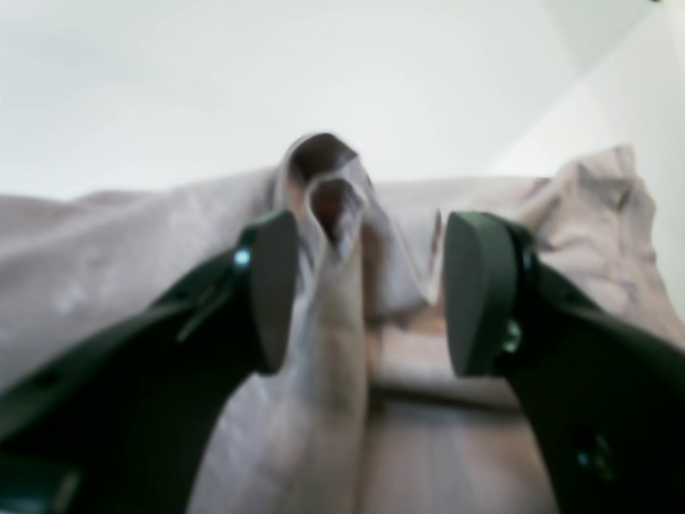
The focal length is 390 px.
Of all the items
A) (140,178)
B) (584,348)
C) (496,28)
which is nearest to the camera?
(584,348)

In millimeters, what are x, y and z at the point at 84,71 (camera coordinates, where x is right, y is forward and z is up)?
(-133, 213, 96)

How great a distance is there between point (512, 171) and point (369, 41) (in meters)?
0.134

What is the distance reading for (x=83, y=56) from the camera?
21.5cm

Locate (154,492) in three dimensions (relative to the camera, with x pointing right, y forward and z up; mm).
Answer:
(-32, 69, -40)

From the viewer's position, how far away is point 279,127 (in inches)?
9.00

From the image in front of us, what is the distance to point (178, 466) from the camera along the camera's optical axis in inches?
2.96

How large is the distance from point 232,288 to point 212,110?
17.0 cm

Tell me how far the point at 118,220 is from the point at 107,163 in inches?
1.28

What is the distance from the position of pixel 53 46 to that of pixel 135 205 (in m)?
0.099

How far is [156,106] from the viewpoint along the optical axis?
21.5cm

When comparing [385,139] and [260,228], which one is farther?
[385,139]

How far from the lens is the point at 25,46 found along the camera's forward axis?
210 mm

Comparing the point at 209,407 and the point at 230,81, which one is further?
the point at 230,81

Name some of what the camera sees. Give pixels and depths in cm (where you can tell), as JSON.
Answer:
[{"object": "shirt", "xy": [327, 193]}, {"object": "table", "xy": [196, 86], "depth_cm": 22.4}]

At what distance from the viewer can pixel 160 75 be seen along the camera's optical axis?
221 mm

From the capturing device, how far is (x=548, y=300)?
0.076 metres

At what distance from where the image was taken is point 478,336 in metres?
0.084
